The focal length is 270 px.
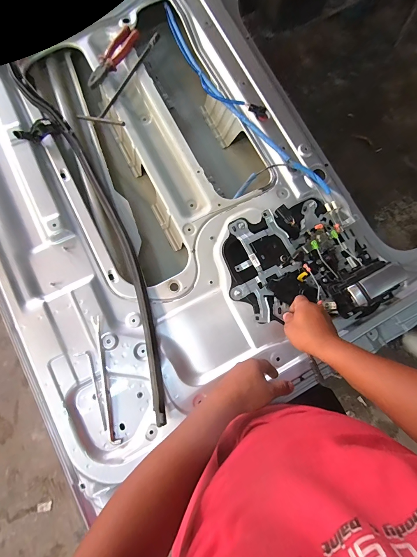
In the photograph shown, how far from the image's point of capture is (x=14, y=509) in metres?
1.163

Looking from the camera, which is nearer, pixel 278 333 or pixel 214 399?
pixel 214 399

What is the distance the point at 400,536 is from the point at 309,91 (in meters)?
2.031

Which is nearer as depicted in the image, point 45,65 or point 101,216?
point 101,216

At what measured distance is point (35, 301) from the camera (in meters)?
0.581

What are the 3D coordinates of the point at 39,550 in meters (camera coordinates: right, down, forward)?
(-0.717, 1.152, 1.156)

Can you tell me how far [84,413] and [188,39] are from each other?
0.945 metres

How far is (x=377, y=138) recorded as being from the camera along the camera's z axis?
154.4 cm

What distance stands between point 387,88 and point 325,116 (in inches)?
12.86

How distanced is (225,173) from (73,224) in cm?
40.7

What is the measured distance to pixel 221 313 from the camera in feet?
1.968

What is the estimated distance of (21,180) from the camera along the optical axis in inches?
25.28

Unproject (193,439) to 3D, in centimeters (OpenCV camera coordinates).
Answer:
(-2.0, 21.6, 36.6)

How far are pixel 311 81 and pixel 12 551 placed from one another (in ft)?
8.971

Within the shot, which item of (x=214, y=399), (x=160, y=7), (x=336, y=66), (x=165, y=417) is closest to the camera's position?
(x=214, y=399)

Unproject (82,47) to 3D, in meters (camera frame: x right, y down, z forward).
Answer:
(-0.328, -0.602, 0.711)

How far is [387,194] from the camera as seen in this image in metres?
1.509

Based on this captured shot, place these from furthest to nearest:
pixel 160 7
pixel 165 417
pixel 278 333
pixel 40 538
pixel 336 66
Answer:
pixel 336 66 → pixel 40 538 → pixel 160 7 → pixel 278 333 → pixel 165 417

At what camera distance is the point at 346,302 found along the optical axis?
0.541 meters

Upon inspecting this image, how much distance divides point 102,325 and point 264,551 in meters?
0.471

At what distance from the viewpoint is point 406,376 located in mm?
381

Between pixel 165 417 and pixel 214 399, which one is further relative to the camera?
pixel 165 417

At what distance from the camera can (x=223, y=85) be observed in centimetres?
70.0
